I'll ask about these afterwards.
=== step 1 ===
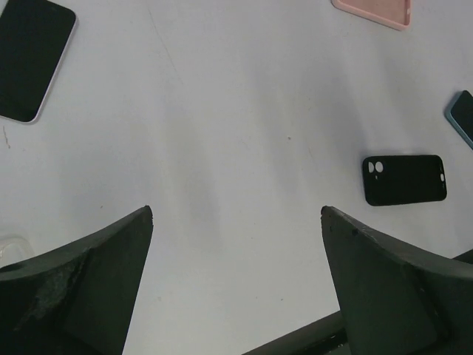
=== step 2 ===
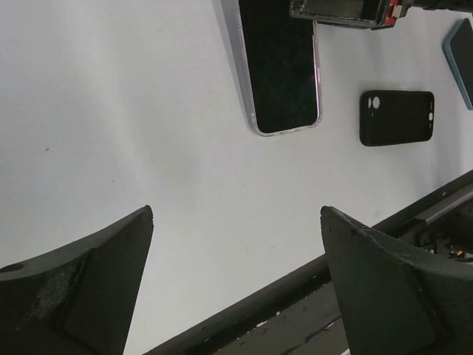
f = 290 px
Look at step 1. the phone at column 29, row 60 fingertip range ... 12.9 inches
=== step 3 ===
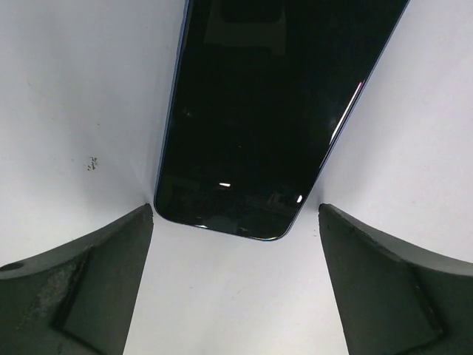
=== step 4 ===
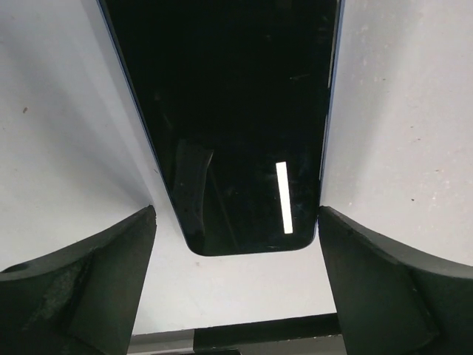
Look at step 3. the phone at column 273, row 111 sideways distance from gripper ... 0.6 inches to the right
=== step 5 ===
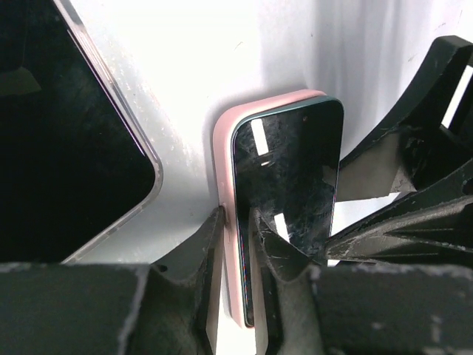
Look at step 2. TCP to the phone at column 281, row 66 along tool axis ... 8.4 inches
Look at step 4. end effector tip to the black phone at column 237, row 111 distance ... 2.3 inches
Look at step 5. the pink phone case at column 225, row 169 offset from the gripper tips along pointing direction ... 0.3 inches
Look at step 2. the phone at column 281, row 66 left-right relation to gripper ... right
